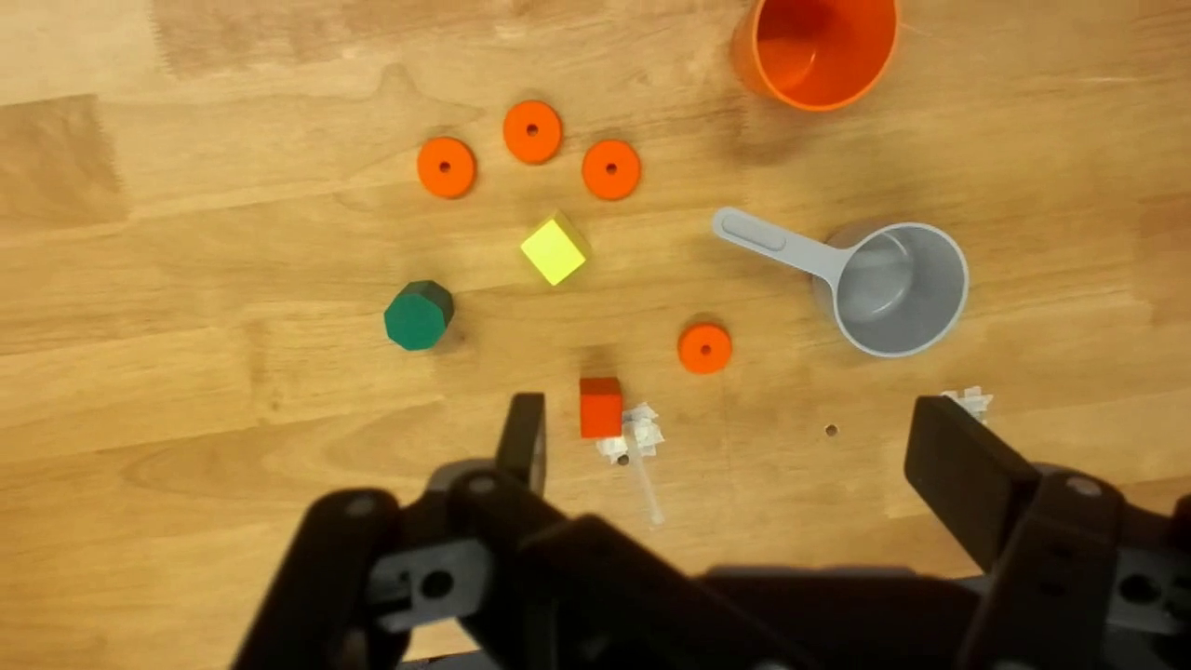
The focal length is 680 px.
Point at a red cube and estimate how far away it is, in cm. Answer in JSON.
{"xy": [601, 411], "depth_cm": 46.2}
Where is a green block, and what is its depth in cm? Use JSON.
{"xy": [418, 317], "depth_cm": 43.2}
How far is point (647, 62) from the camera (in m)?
0.431
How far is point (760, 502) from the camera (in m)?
0.532
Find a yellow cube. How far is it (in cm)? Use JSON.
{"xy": [555, 251], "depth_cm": 43.4}
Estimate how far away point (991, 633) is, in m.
0.074
